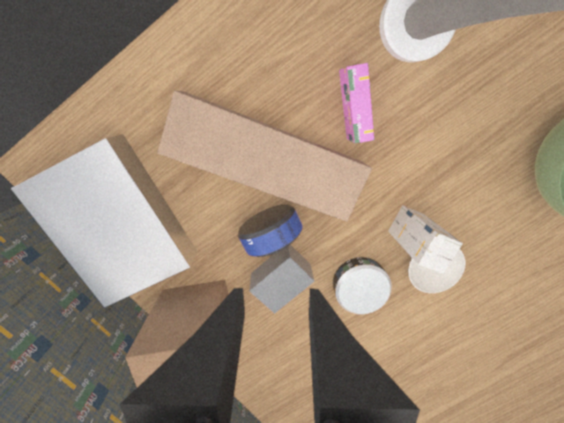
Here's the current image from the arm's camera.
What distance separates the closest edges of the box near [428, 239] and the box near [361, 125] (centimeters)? 12.0
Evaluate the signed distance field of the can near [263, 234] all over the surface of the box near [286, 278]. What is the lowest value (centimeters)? 2.7
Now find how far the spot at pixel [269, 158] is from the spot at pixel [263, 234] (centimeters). 9.5
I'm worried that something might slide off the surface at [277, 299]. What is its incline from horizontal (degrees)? 0
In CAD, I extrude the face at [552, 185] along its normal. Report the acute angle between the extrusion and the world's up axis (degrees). 88
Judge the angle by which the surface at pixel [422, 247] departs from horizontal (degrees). 89
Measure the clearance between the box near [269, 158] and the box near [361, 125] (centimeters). 2.0
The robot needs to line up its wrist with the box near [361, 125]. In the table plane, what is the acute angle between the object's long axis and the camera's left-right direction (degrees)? 80
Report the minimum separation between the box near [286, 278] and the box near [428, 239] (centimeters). 12.8
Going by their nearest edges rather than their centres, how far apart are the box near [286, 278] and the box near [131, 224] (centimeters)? 8.9
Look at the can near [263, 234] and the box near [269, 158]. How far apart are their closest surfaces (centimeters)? 0.9
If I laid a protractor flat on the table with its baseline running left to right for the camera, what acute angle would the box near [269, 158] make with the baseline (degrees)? 21
